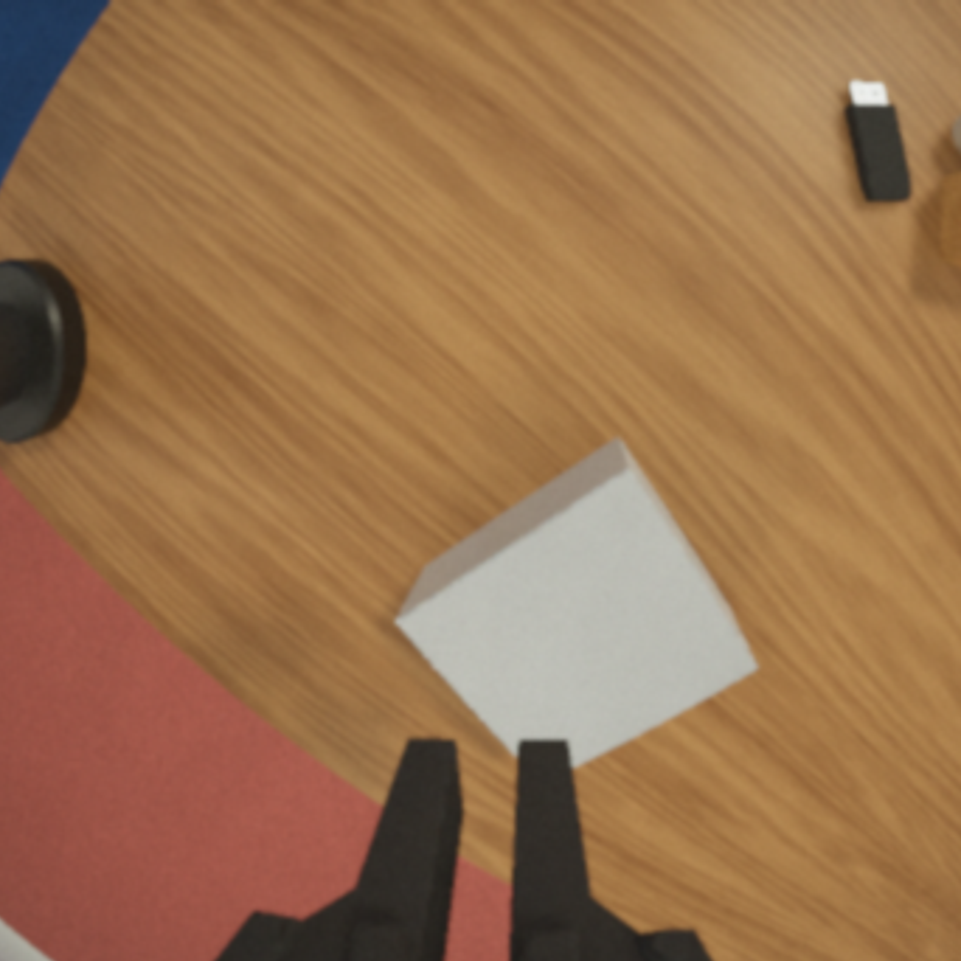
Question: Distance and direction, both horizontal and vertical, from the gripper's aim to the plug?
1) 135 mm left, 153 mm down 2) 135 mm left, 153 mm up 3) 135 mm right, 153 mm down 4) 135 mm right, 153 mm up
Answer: 4

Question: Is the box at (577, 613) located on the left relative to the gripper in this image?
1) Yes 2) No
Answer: 2

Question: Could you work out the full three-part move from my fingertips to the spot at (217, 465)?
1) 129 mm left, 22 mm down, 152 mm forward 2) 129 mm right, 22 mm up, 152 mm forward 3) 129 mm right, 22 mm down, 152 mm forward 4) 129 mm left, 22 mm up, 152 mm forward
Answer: 4

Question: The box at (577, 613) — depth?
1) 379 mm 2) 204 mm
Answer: 2

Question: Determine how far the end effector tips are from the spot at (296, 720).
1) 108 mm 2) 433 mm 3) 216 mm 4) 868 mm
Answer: 3

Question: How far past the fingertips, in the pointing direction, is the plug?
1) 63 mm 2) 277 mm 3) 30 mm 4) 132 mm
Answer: 4

